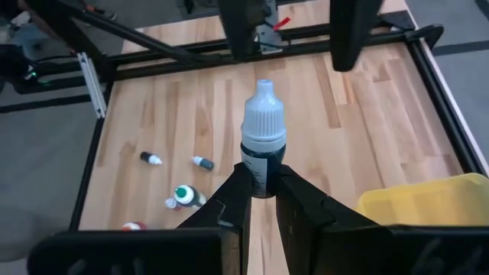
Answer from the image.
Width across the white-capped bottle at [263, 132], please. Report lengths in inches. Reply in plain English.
About 0.6 inches.

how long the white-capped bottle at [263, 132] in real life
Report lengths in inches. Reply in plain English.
About 1.9 inches, I think.

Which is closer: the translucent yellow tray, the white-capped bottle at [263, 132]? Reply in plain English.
It's the white-capped bottle.

